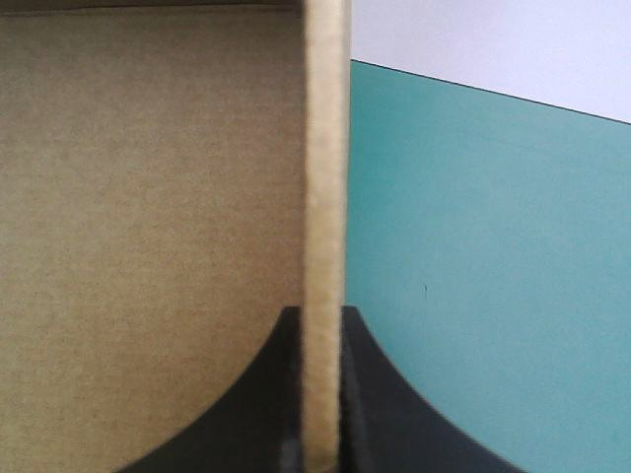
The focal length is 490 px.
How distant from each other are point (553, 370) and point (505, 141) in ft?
0.69

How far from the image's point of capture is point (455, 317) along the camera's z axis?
15.98 inches

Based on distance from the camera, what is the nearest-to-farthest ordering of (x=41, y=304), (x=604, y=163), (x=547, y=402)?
(x=41, y=304), (x=547, y=402), (x=604, y=163)

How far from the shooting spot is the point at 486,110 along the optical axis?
48.1 cm

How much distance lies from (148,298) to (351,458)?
0.12 m

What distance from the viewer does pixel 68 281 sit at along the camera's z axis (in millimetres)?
174

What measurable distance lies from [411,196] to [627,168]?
187 mm

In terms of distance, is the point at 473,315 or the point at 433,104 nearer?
the point at 473,315

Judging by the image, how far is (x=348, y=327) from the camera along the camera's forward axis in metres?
0.10

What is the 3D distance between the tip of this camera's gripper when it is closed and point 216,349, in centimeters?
6.1

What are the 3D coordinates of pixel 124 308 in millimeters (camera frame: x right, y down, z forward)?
(-67, 34, 172)

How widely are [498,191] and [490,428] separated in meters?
0.20

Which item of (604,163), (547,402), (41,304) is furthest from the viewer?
(604,163)

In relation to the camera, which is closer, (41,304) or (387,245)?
(41,304)

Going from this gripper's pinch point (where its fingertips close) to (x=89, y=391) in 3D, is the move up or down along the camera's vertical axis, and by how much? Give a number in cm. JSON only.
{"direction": "down", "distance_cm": 3.2}

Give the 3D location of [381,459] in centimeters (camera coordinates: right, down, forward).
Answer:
(0.8, 3.1, 6.2)

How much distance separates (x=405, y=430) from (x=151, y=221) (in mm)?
124

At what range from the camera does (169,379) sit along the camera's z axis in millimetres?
173

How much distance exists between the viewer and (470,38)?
0.49m

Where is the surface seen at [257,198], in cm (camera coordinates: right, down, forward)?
(-1.9, -0.5, 16.4)

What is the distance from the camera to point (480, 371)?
1.263 ft

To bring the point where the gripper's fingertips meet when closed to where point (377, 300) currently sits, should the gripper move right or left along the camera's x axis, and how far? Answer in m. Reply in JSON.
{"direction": "right", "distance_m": 0.053}

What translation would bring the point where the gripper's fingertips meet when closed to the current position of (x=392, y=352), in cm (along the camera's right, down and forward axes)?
(6.3, 8.2, 28.0)

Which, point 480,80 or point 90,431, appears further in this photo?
point 480,80

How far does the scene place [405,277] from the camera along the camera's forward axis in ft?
1.40

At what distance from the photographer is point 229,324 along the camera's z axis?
169 mm

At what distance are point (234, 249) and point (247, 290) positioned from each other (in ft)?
0.05
